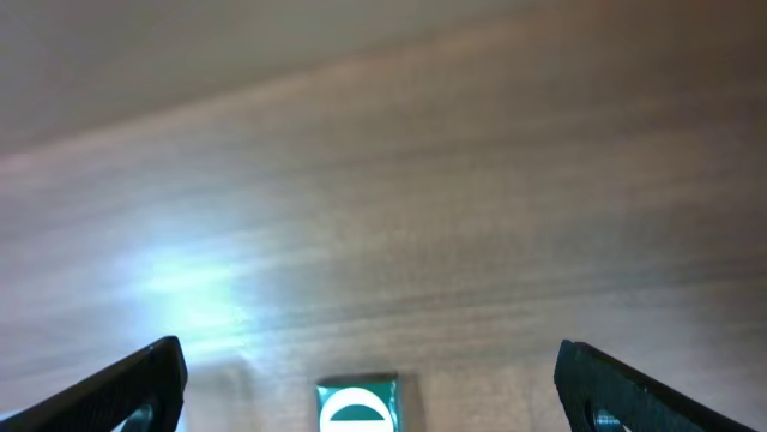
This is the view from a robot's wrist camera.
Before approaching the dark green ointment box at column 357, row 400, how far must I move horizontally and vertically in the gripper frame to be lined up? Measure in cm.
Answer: left 1.8 centimetres and down 18.0 centimetres
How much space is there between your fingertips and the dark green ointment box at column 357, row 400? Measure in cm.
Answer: 22.7 centimetres
